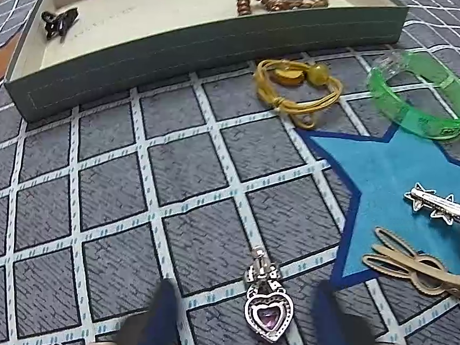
To grasp the heart pendant, what opening width is needed? [centimeters] Tell me briefly.
=> The heart pendant is roughly 1.6 cm across.
Need depth of the black clip seen at column 59, row 23 from the camera. [centimeters] Answer in a sentence.
=> The black clip seen at column 59, row 23 is at a depth of 22.1 cm.
From this vantage point, how far off is the grey-green tray? [centimeters] Answer in a sentence.
=> From where the picture was taken, the grey-green tray is about 19.3 cm away.
Which one is closer to the lens, the silver clip seen at column 433, row 203 or the heart pendant, in this image? Answer in a sentence.
=> Measured from the camera, the closer of the silver clip seen at column 433, row 203 and the heart pendant is the heart pendant.
